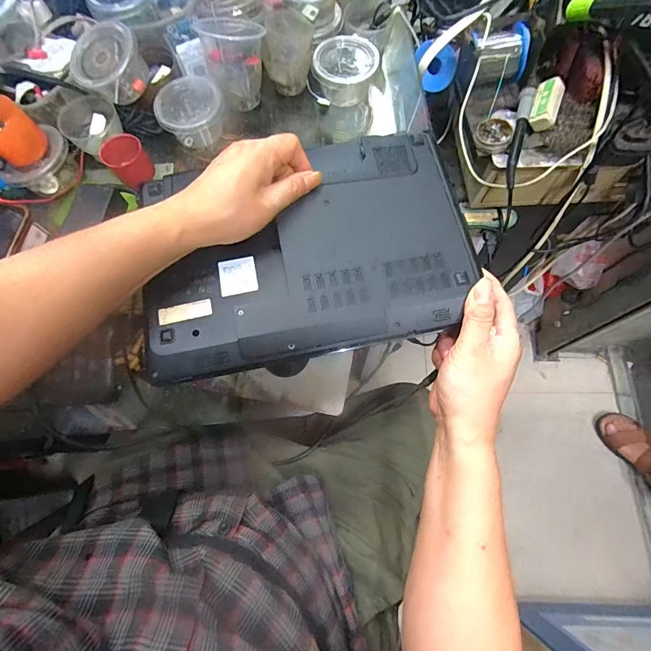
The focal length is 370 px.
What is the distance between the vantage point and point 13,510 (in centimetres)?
84.0

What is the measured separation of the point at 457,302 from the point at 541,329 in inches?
40.69

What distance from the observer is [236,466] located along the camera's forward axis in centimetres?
54.5

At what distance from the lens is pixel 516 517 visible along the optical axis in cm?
107.4

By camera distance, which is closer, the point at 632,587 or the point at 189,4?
the point at 189,4

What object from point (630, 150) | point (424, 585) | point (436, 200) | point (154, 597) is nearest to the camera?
point (154, 597)

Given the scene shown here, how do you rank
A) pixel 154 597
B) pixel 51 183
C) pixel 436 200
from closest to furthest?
1. pixel 154 597
2. pixel 436 200
3. pixel 51 183

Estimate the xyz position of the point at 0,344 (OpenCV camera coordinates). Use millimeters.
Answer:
(-233, 14, 267)

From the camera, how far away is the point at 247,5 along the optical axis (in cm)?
43.9

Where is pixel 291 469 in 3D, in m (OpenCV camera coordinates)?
(-0.051, 0.218, 0.561)

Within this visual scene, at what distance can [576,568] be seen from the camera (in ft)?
3.43

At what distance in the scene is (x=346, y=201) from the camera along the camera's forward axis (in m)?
0.37

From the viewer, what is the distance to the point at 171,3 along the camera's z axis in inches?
17.46

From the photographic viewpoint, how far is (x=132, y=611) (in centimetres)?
28.1

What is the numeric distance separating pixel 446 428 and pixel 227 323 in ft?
0.73

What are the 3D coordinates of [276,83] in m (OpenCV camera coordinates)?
(-0.063, -0.310, 0.478)

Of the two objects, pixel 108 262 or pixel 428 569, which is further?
pixel 428 569

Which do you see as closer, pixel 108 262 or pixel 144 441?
pixel 108 262

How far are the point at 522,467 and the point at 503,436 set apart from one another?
101 millimetres

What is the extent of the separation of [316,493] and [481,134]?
0.53 meters

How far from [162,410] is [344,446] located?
272mm

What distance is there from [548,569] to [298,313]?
1.18 m

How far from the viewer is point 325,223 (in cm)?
36.5
